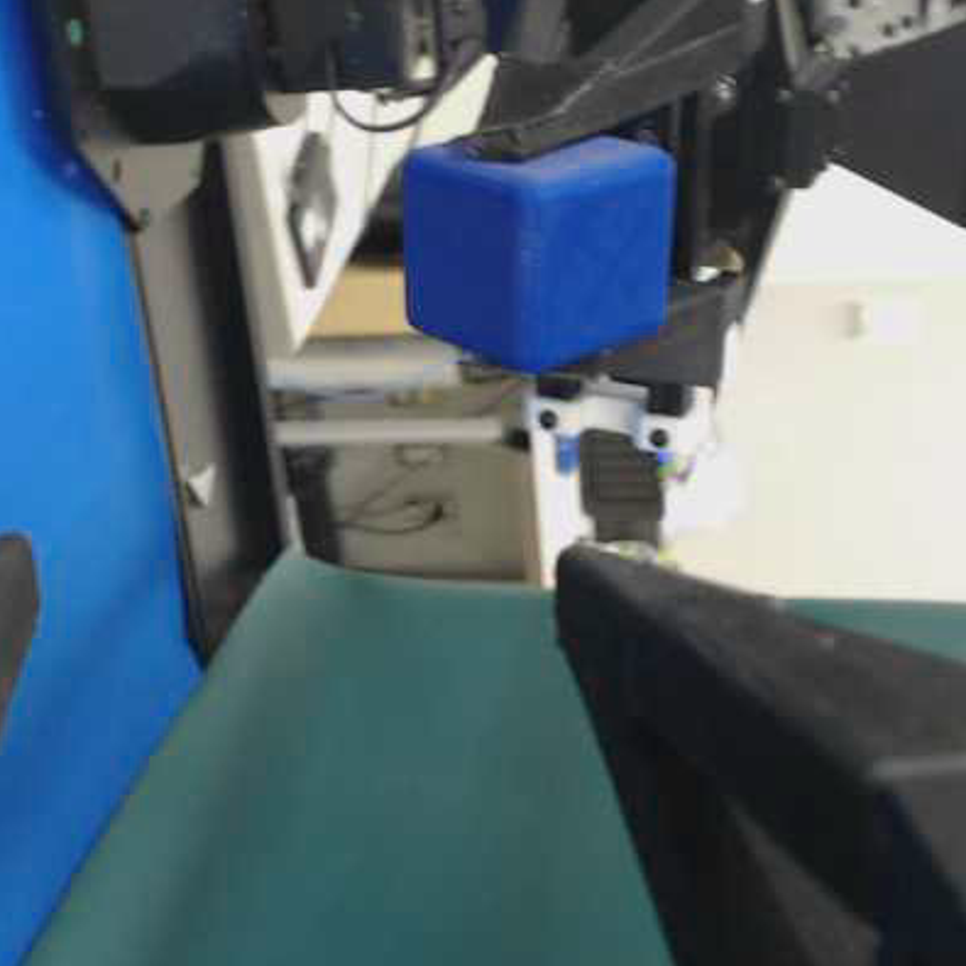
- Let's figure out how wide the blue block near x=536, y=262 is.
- around 0.053 m
